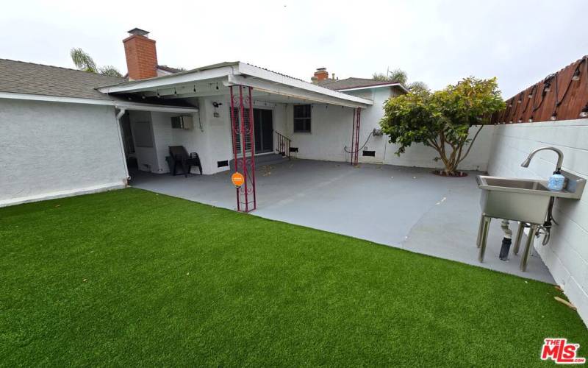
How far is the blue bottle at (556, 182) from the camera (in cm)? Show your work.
Endpoints: (556, 171), (556, 190)
Actual size ≈ 17.6 cm
Size in pixels = 190 - 171 = 19 px
Focal length ≈ 240 px
Depth = focal length * actual size / size in pixels = 240 * 17.6 / 19 = 222.3 cm
